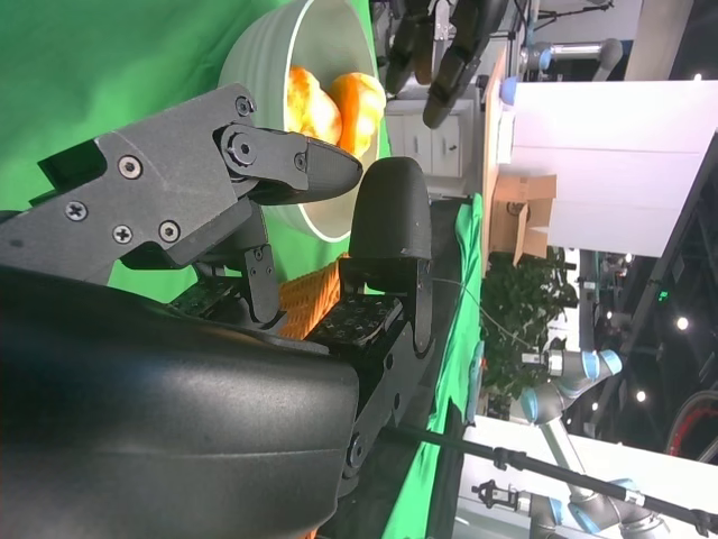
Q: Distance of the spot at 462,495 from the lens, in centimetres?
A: Approximately 146.0cm.
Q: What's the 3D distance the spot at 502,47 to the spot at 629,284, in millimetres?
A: About 4411mm, straight-line.
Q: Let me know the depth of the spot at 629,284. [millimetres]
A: Somewhere near 5470mm.
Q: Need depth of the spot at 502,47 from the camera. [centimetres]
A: Close to 221.4cm.
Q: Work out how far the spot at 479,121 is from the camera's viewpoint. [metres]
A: Somewhere near 2.152m.
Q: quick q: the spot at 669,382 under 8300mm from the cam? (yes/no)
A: Yes.
